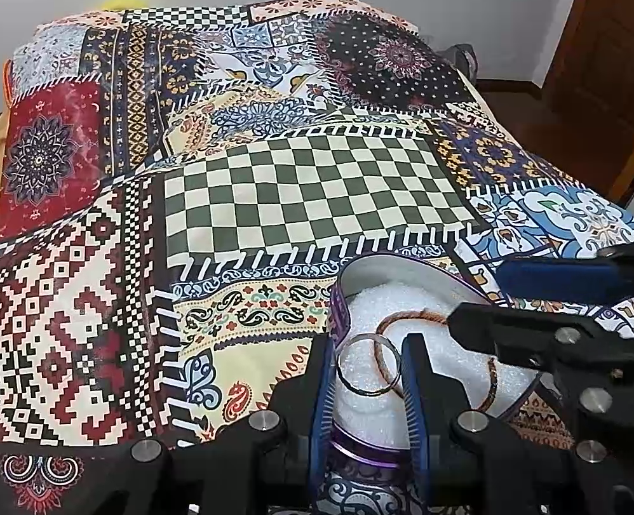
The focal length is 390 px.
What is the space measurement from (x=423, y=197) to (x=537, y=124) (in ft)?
6.12

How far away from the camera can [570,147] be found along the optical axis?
1.59 meters

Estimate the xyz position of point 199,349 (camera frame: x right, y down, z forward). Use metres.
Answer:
(-0.055, 0.042, 0.172)

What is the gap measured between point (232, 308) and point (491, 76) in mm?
2098

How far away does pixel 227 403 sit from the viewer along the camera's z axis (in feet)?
0.51

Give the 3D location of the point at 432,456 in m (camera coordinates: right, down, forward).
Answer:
(0.023, 0.041, 0.071)

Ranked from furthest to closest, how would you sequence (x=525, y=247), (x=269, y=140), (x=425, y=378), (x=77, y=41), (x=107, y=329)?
(x=77, y=41) → (x=269, y=140) → (x=525, y=247) → (x=107, y=329) → (x=425, y=378)

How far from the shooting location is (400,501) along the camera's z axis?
0.13m

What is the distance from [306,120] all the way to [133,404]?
1.040 ft

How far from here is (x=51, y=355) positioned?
0.17 metres

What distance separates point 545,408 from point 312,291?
135 millimetres

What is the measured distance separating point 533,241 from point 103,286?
0.920 ft

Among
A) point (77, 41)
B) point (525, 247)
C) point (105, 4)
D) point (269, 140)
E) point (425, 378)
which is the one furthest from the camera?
point (105, 4)

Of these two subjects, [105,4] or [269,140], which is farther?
[105,4]

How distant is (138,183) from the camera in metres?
0.23

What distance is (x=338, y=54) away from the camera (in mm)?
601

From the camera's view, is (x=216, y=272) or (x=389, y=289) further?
(x=216, y=272)

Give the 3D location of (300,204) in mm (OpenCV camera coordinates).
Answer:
(-11, -33, 244)

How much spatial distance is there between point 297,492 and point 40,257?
0.21 meters

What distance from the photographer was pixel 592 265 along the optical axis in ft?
0.38

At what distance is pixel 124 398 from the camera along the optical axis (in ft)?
0.54

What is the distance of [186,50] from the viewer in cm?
47.8

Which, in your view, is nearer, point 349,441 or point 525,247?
point 349,441
